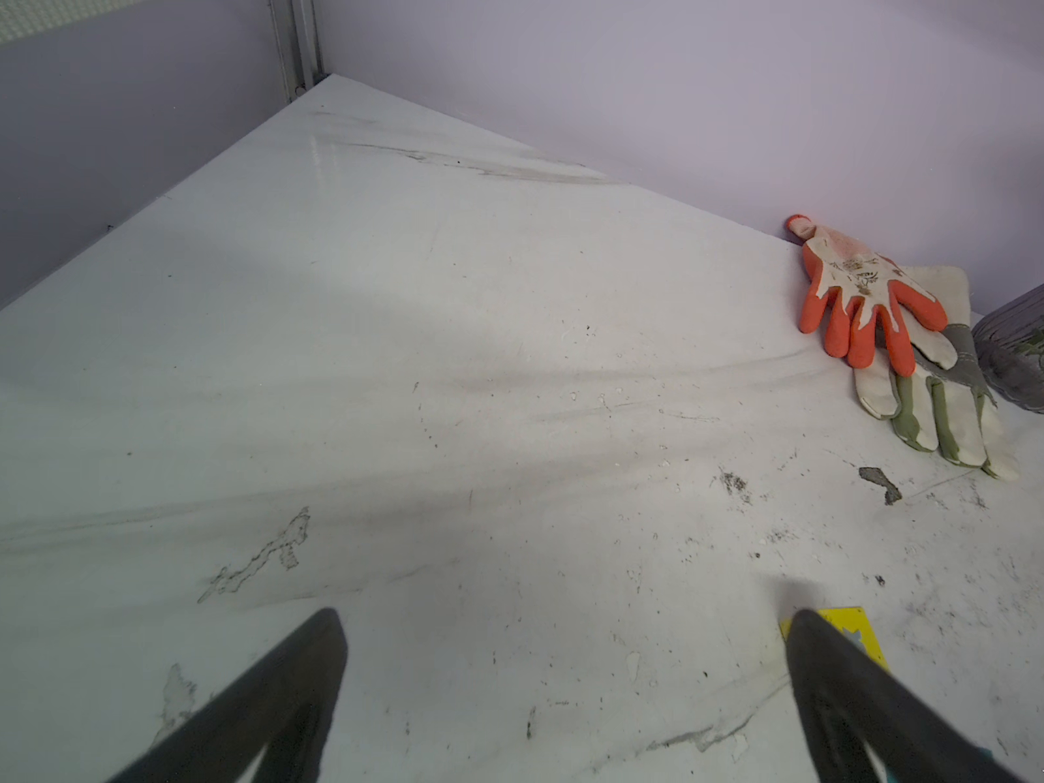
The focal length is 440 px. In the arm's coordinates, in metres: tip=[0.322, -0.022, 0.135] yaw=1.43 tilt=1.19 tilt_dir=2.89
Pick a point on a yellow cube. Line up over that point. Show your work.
Yellow cube: at (860, 626)
Spot straight below the gripper: (492, 716)
Offset right in the picture ≈ 0.169 m
Offset up in the picture ≈ 0.032 m
Picture right, in the arm's axes = (cos(yaw), sin(yaw)) = (cos(1.43), sin(1.43)) = (0.140, 0.990)
Picture up, in the arm's axes = (-sin(yaw), cos(yaw)) = (-0.990, 0.140)
Move = offset right * picture right + offset up * picture up = 0.169 * (0.140, 0.990) + 0.032 * (-0.990, 0.140) = (-0.008, 0.172) m
Target = tip + move = (0.322, -0.022) + (-0.008, 0.172) = (0.314, 0.150) m
Length of the move = sqrt((-0.008)^2 + 0.172^2) = 0.172 m
Lined up before moving (within 0.02 m)? 0.172 >= 0.02, so no
